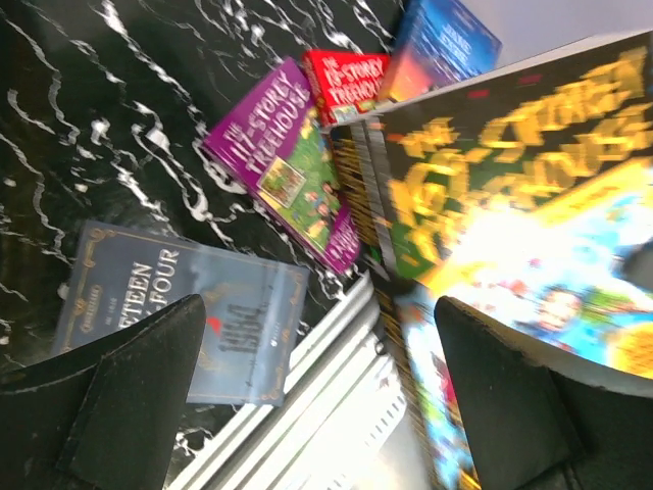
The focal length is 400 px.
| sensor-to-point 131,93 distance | 35.9 cm |
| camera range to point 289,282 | 41.2 cm |
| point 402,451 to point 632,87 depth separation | 35.7 cm |
